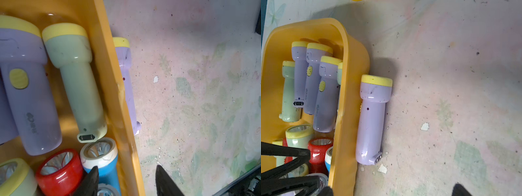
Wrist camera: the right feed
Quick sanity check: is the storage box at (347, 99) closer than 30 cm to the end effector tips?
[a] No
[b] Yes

[b] Yes

